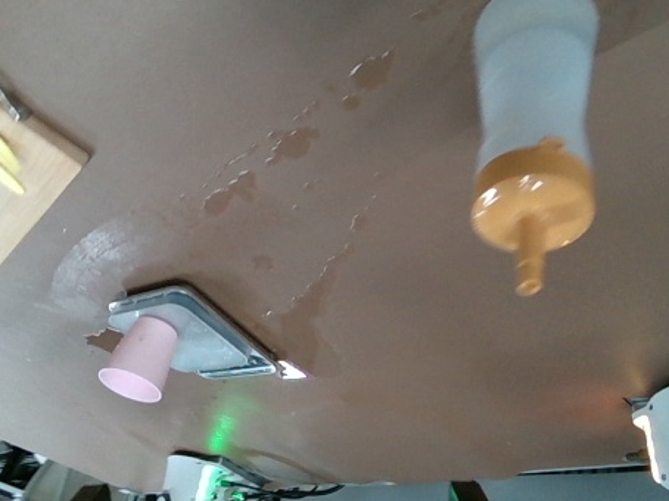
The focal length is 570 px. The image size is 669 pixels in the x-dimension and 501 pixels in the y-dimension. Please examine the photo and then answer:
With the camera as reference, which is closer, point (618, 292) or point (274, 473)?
point (618, 292)

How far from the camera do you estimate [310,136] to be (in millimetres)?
468

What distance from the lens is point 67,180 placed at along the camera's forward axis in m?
0.551

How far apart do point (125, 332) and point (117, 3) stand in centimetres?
44.4

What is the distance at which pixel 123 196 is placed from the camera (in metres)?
0.582

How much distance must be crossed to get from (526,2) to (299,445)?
93.2 cm

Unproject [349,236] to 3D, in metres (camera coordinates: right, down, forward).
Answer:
(0.015, -0.013, 0.558)

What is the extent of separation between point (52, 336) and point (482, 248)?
733 mm

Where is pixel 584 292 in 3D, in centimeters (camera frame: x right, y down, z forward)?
(23.9, 4.1, 54.9)

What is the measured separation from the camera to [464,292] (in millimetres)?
589

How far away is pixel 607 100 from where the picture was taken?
391mm

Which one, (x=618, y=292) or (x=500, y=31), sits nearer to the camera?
(x=500, y=31)

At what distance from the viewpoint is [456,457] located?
959mm

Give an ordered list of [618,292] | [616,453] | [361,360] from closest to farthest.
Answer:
[618,292] < [361,360] < [616,453]

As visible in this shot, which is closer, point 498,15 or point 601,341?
point 498,15

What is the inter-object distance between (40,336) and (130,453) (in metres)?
0.632

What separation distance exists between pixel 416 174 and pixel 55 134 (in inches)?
12.97

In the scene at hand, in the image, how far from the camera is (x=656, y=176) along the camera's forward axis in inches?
16.88

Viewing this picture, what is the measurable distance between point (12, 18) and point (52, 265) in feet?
1.228

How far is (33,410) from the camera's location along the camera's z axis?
51.90 inches

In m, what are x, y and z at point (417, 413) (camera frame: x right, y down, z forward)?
(0.125, 0.246, 0.850)

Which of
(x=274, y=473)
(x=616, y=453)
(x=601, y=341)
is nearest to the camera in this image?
(x=601, y=341)

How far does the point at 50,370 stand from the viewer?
1.058m
